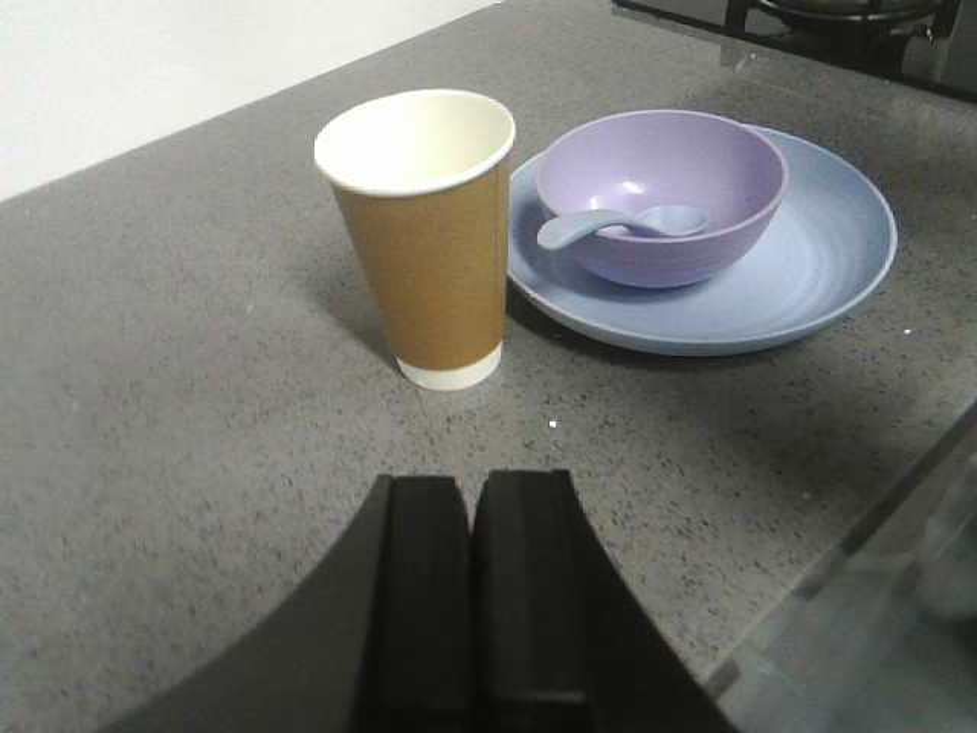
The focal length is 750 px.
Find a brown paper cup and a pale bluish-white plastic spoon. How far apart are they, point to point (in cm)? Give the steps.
Brown paper cup: pixel (415, 161), depth ≈ 37.2 cm
Pale bluish-white plastic spoon: pixel (673, 220), depth ≈ 47.1 cm
Gap across the image ≈ 15.4 cm
Depth gap = 47.1 - 37.2 = 9.9 cm
Distance = √(gap across the image² + depth gap²) = √(15.4² + 9.9²) = 18.3 cm
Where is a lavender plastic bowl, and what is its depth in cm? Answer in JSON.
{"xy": [632, 161], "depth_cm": 47.6}
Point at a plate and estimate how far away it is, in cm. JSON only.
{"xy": [826, 252], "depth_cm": 43.3}
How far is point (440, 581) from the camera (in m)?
0.088
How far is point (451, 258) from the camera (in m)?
0.335
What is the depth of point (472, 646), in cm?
7.9
